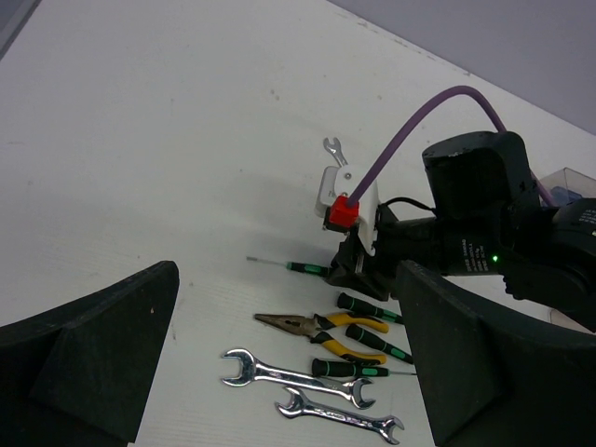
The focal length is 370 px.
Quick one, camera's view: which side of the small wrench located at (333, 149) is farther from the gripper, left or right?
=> right
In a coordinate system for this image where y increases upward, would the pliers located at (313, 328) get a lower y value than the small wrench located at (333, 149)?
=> yes
